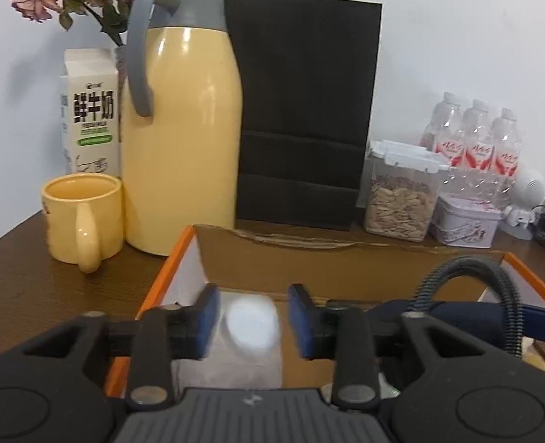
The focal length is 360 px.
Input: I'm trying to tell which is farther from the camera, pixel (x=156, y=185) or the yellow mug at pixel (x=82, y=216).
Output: pixel (x=156, y=185)
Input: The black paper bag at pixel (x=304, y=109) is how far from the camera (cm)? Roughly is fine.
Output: 46 centimetres
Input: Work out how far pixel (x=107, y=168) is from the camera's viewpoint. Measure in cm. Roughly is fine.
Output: 46 centimetres
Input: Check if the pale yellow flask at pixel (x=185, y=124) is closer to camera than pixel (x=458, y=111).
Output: yep
